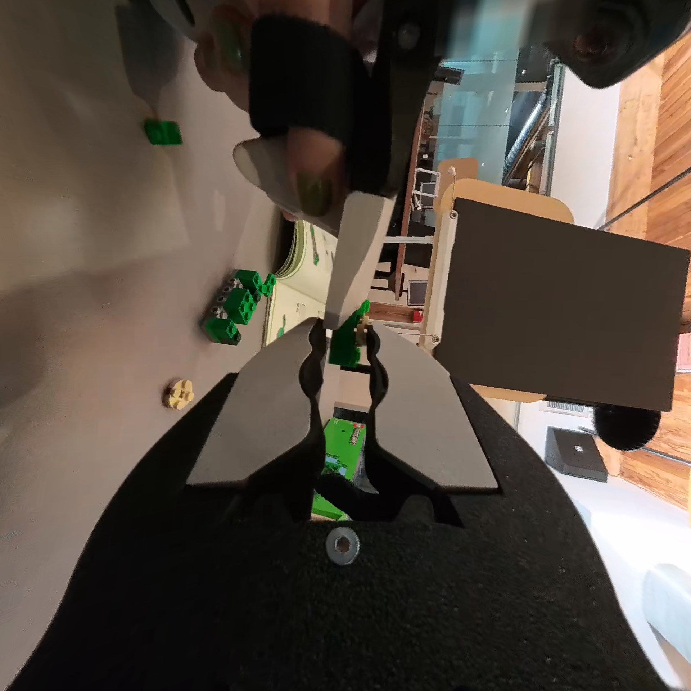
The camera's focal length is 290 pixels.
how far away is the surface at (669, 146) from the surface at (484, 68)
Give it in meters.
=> 2.438
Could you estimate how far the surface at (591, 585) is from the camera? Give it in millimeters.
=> 48
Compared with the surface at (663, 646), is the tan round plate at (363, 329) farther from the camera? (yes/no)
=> no
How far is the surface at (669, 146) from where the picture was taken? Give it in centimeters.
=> 319.8
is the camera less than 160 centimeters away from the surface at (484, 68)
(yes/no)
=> no
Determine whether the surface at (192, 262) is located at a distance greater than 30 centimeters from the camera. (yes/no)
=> no
